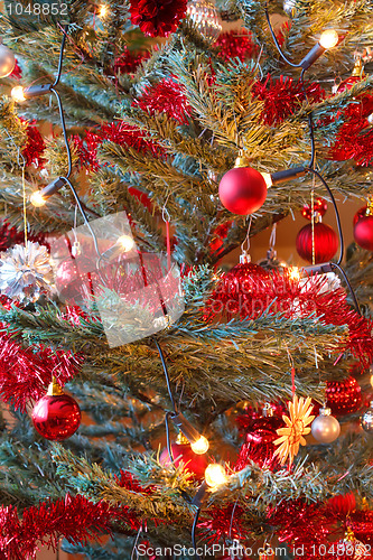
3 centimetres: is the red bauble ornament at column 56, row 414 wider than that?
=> Yes
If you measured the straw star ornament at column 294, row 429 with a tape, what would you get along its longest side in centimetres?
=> 9.1
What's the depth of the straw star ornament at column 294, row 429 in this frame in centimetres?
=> 102.3
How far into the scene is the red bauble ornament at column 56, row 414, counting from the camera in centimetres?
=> 104.4
